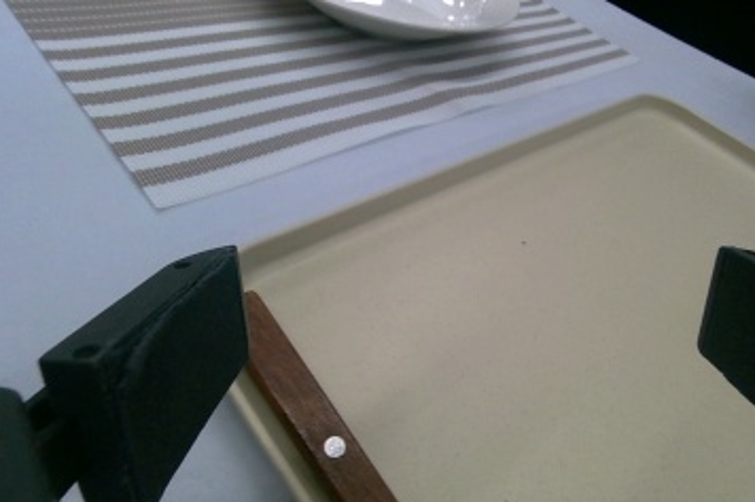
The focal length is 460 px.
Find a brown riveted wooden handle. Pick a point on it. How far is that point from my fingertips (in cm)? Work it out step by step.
Where the fingertips would meet: pixel (465, 262), depth ≈ 11.2 cm
Brown riveted wooden handle: pixel (297, 399), depth ≈ 13.5 cm
Ahead = object depth - fingertip depth = 13.5 - 11.2 = 2.3 cm
Right of the fingertips ≈ -4.7 cm
Down from the fingertips ≈ 4.1 cm
Distance = sqrt(ahead^2 + right^2 + down^2) = sqrt(2.3^2 + (-4.7)^2 + 4.1^2) = 6.6 cm
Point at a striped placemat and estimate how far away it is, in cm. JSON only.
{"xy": [227, 90], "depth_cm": 25.7}
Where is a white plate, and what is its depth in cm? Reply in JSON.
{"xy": [418, 26], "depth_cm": 30.1}
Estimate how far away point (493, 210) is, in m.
0.236
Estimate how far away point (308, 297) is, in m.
0.175
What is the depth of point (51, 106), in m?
0.215
